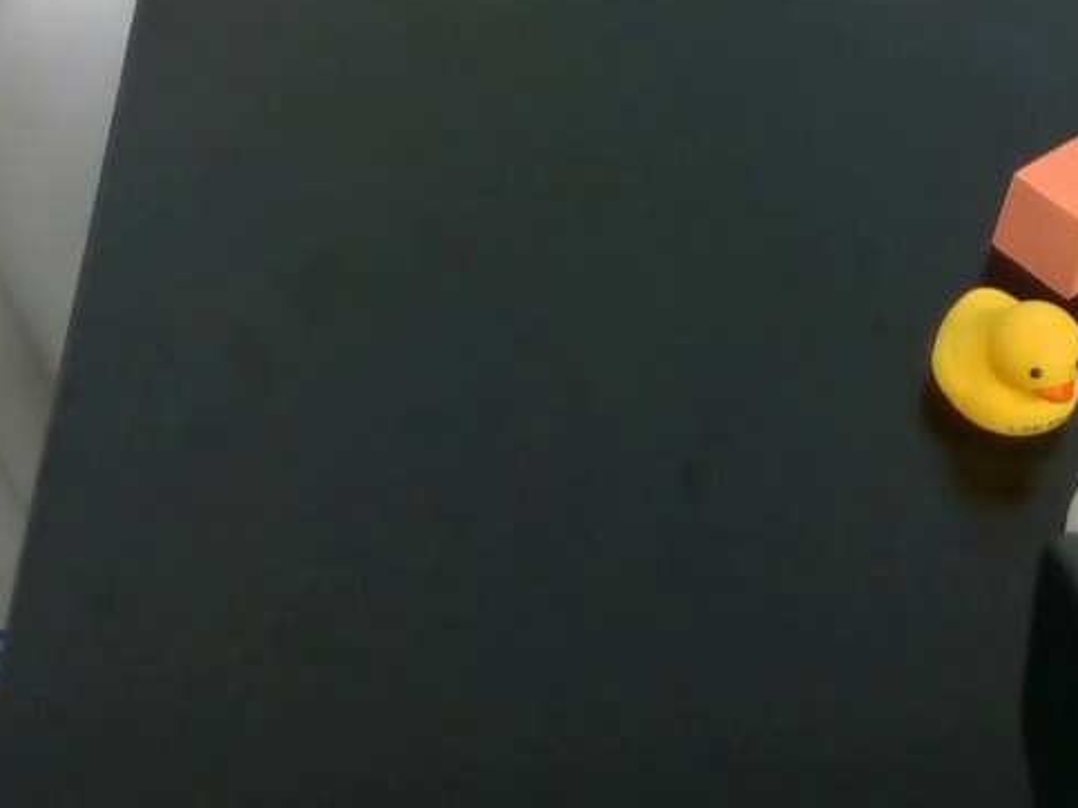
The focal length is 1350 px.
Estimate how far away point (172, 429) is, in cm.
46.3
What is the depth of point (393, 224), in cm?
54.2
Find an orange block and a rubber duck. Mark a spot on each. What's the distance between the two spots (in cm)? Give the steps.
Orange block: at (1074, 217), depth ≈ 50.7 cm
Rubber duck: at (1009, 356), depth ≈ 46.2 cm
Difference across the image ≈ 6.1 cm
Depth difference = 50.7 - 46.2 = 4.5 cm
Total distance = √(difference across the image² + depth difference²) = √(6.1² + 4.5²) = 7.6 cm
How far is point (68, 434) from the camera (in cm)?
46.0
